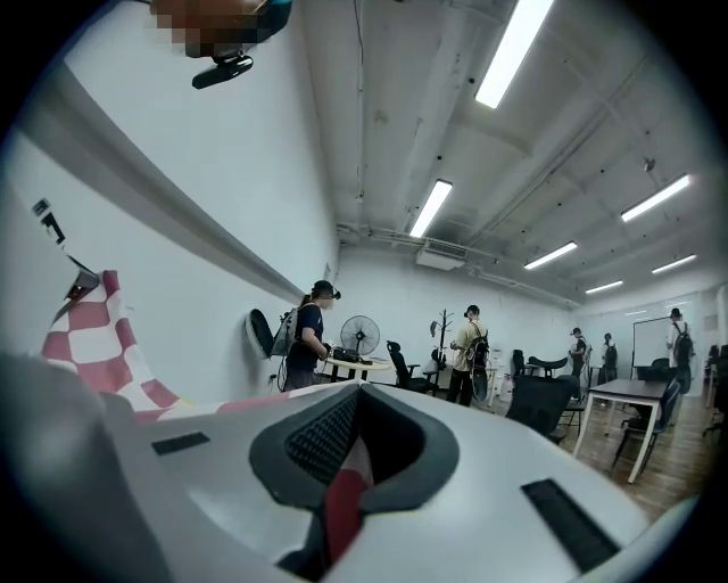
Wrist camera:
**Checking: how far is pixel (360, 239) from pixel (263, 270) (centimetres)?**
Close to 276.0 centimetres.

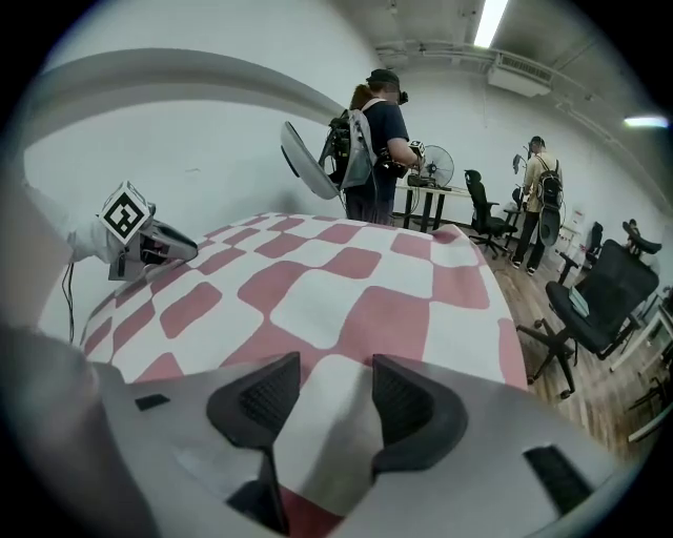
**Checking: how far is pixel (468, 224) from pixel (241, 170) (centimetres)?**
Close to 371.6 centimetres.

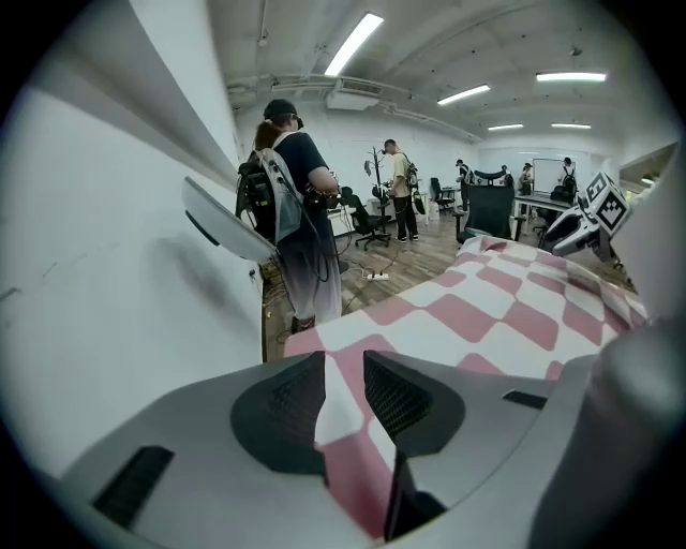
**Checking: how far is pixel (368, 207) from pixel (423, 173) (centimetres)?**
Close to 218.0 centimetres.

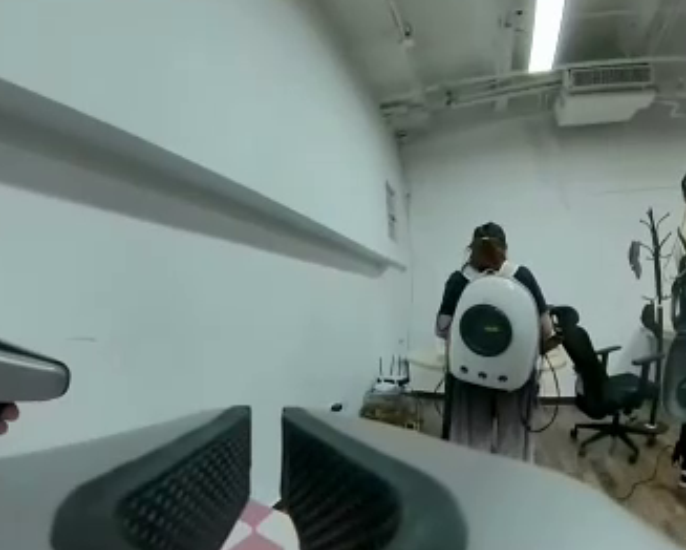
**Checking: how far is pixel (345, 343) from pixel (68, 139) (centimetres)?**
Close to 193.9 centimetres.

